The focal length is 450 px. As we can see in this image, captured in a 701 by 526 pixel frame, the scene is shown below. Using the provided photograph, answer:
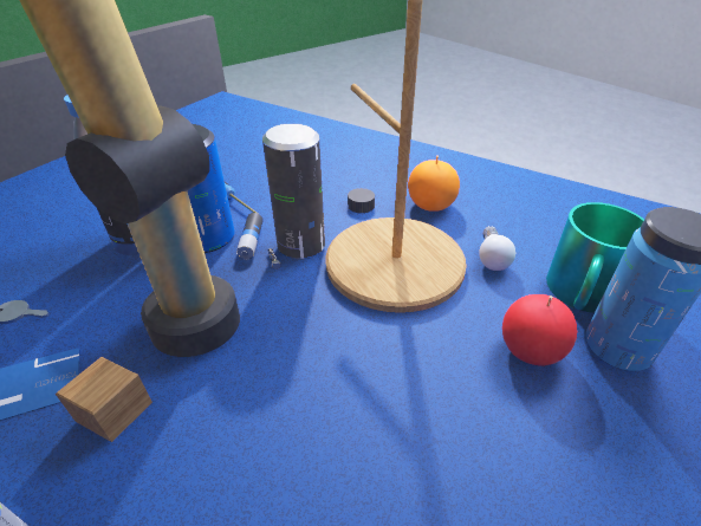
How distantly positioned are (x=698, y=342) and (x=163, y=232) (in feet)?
1.57

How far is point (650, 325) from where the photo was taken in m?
0.34

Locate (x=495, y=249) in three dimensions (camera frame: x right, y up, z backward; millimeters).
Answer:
(154, 14, -463)

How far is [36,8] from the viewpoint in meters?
0.26

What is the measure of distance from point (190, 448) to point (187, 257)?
14.1 centimetres

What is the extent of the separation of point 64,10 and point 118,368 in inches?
9.04

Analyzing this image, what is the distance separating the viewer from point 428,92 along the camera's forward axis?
2.75m

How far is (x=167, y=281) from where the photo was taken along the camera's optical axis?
14.43 inches

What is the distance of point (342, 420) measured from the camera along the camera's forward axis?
0.35 metres

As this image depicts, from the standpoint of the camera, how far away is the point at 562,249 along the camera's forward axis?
43.5 centimetres

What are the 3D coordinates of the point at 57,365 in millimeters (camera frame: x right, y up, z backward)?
(-239, -85, -399)

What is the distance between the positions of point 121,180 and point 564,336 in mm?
336

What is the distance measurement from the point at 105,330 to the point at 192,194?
5.80 inches

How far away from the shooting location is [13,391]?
1.246 feet

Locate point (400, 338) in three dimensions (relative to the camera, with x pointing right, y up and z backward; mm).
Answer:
(47, -70, -415)

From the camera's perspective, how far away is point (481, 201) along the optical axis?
0.60 m

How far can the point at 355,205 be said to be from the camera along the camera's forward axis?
0.57m

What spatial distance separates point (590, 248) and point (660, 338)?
98 mm
